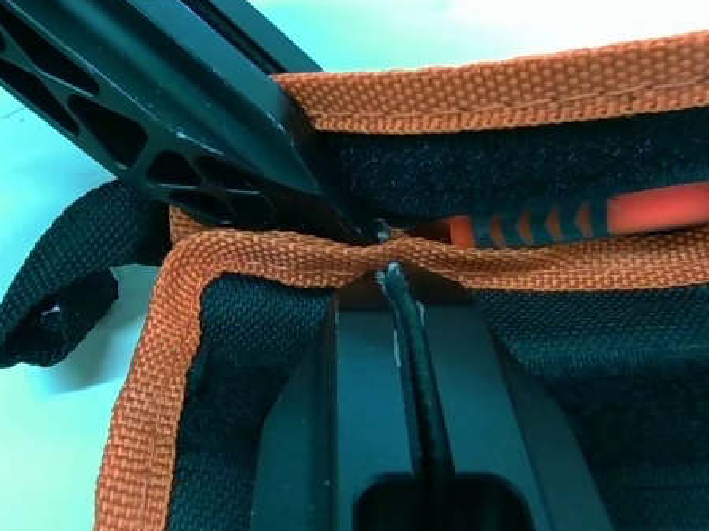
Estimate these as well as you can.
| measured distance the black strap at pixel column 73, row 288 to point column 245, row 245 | 3.2 centimetres |
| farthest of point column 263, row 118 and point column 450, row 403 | point column 263, row 118 |
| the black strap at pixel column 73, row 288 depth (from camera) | 10.6 centimetres |
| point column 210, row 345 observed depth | 9.9 centimetres |
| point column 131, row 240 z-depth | 10.4 centimetres |
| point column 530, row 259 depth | 10.3 centimetres |
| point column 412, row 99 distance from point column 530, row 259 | 3.2 centimetres |
